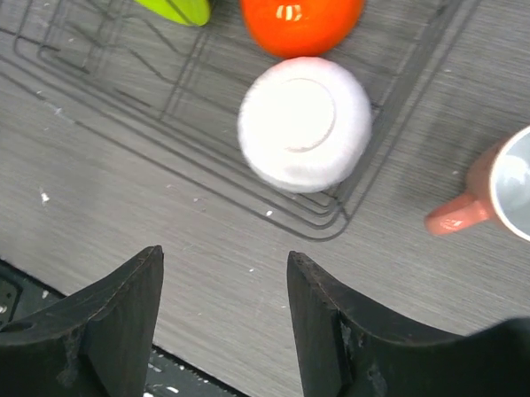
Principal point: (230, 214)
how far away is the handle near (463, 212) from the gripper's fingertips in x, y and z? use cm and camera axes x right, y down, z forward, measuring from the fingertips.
16.9, -1.8, 12.0
